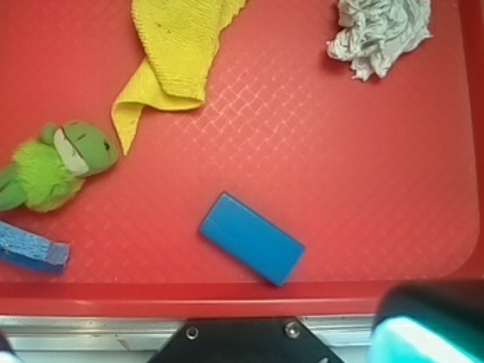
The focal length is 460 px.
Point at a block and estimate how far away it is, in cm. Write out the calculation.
Pixel: (251, 238)
Edge pixels: (209, 210), (295, 269)
Size in pixels = √((295 - 209)² + (269 - 210)²) = 104 px
Actual size ≈ 6.4 cm
Distance from the camera = focal length × actual size / size in pixels = 460 × 6.4 / 104 = 28.3 cm
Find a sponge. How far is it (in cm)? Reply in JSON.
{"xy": [4, 238], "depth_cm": 27.4}
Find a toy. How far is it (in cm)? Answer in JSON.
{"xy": [47, 166], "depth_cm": 27.7}
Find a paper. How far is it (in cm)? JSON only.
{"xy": [380, 32], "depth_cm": 28.9}
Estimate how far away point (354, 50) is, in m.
0.291
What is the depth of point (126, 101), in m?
0.291
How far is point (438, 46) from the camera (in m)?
0.311
